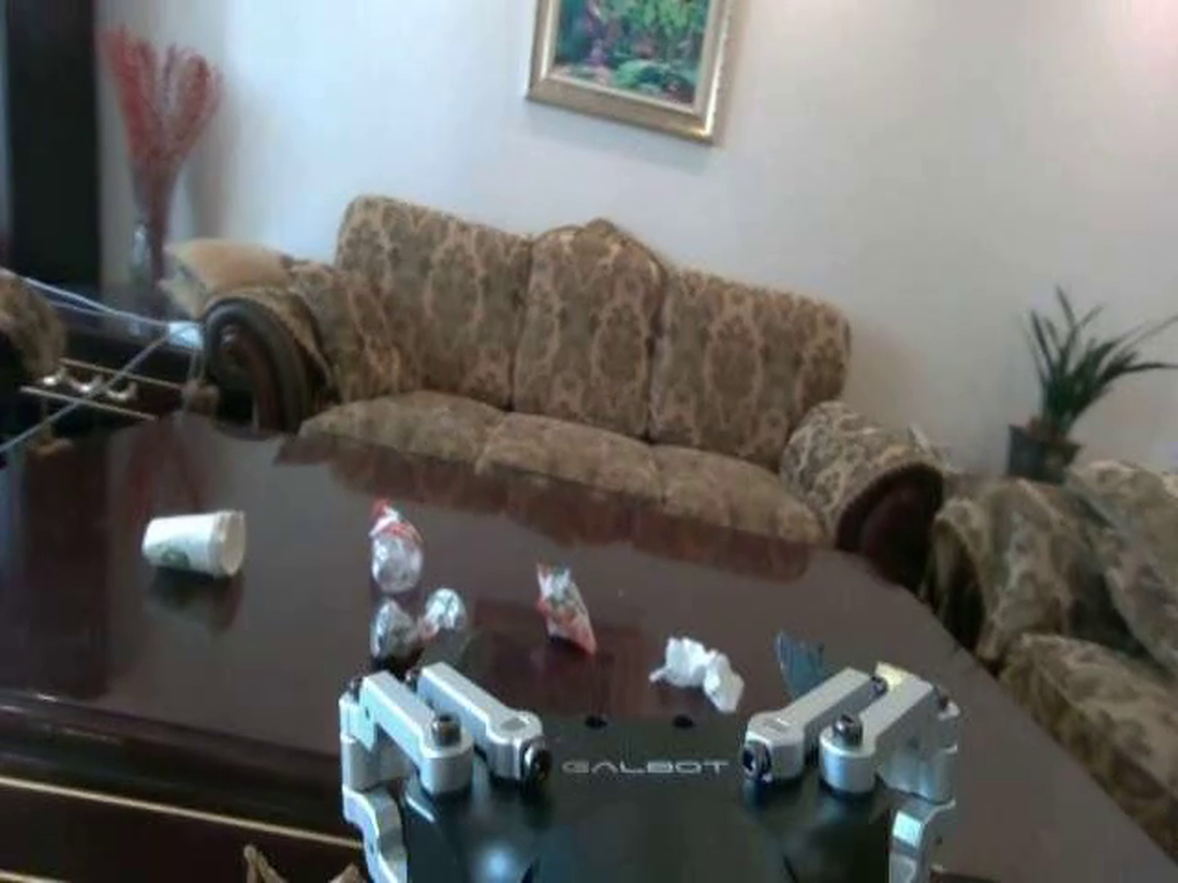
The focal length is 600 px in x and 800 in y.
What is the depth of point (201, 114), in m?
2.55
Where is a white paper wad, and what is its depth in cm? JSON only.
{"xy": [698, 668], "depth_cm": 84.6}
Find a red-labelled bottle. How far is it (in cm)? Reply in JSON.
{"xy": [396, 547], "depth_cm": 92.4}
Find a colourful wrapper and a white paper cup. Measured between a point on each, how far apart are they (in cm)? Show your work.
Colourful wrapper: pixel (565, 606), depth ≈ 88.0 cm
White paper cup: pixel (196, 541), depth ≈ 82.4 cm
Offset across the image ≈ 51.7 cm
Depth offset = 88.0 - 82.4 = 5.6 cm
Straight-line distance = √(offset across the image² + depth offset²) = √(51.7² + 5.6²) = 52.0 cm
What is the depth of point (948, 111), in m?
2.60
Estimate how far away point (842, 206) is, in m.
2.67
